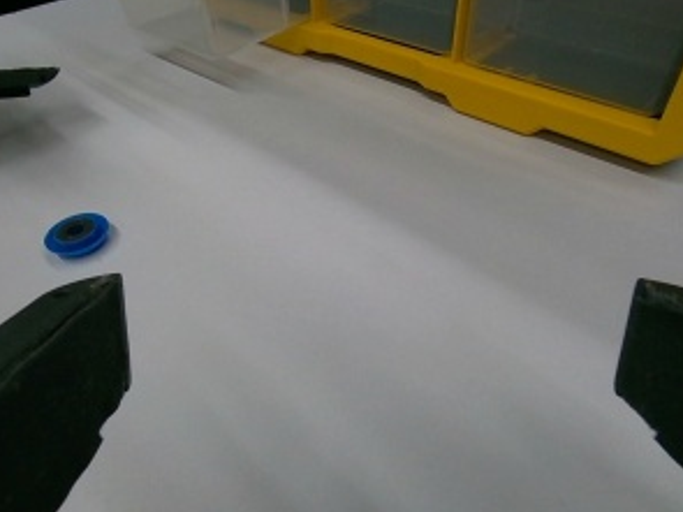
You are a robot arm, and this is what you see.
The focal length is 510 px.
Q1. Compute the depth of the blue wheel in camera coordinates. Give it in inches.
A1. 9.1 inches from the camera.

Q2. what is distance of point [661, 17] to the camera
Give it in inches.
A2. Maybe 9.1 inches.

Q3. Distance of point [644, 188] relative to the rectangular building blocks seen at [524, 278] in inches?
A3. I can't tell, because I don't see any rectangular building blocks.

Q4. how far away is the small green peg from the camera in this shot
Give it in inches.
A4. There isn't a small green peg in this view.

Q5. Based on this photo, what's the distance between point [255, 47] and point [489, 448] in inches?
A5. I get 14.0 inches.

